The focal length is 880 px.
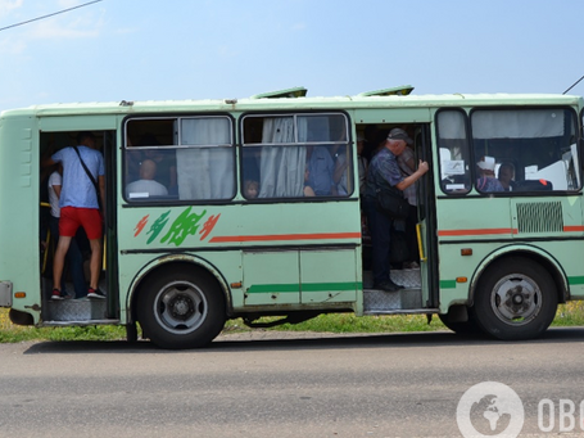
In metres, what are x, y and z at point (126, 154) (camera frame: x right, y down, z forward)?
(-1.90, -0.74, 10.07)

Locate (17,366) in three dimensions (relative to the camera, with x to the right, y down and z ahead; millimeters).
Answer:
(-2736, 1470, 8782)

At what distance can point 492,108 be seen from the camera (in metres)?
10.4

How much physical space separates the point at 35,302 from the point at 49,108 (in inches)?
87.1

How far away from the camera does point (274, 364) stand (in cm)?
862

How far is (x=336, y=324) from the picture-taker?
505 inches

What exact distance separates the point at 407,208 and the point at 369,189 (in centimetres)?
51

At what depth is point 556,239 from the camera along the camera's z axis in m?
10.3

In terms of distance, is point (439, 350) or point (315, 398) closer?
point (315, 398)

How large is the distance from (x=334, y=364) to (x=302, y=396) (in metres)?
1.72

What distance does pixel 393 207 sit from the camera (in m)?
10.3

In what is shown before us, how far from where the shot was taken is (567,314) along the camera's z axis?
13.9 m

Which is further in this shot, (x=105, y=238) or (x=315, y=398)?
(x=105, y=238)

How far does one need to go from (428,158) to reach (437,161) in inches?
4.7

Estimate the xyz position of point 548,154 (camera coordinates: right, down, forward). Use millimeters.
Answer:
(3056, -765, 10486)

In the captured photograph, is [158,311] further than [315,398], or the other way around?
[158,311]

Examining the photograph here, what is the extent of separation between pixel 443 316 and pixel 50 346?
497 centimetres

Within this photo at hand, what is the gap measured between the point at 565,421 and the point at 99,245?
5965 mm

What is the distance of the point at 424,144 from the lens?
410 inches

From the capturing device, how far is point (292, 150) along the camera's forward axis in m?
10.2

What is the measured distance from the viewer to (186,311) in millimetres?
10074
